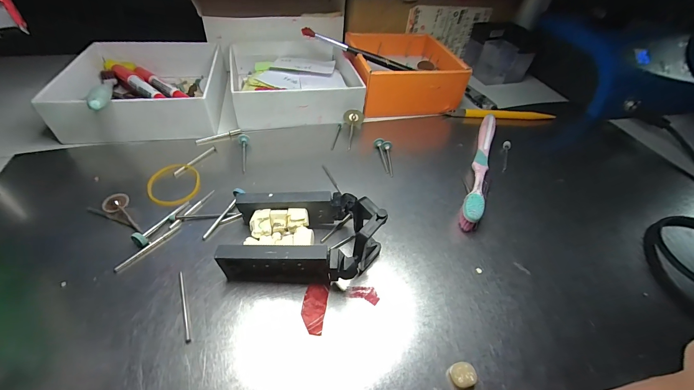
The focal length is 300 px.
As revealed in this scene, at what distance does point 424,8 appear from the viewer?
15.26 inches

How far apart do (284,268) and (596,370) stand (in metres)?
0.185

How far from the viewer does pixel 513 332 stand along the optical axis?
176 millimetres

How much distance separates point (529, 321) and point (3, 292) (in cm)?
33.4

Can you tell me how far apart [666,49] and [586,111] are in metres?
0.117

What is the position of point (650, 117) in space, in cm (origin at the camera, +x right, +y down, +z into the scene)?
(36.1, -9.2, 35.1)

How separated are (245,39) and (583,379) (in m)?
0.435

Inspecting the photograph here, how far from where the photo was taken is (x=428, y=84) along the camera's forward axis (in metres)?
0.323

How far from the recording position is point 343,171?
264mm

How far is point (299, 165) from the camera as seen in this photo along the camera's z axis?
10.52 inches

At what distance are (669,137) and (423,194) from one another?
0.310m

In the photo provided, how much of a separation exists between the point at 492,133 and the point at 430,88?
8.2 cm

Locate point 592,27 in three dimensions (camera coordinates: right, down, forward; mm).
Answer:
(315, -214, 378)

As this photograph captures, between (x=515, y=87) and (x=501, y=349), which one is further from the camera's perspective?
(x=515, y=87)

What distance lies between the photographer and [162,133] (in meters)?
0.274

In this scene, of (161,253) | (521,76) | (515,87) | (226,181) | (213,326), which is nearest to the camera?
(213,326)

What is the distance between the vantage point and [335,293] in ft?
0.599

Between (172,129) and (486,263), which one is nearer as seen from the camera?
(486,263)

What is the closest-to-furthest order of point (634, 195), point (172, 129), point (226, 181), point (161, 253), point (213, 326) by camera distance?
point (213, 326), point (161, 253), point (226, 181), point (172, 129), point (634, 195)

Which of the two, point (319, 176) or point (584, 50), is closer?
point (319, 176)

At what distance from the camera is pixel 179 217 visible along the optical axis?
21.2 centimetres

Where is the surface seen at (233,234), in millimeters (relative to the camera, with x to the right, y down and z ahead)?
(-80, 28, 210)

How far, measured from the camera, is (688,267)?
21.9cm
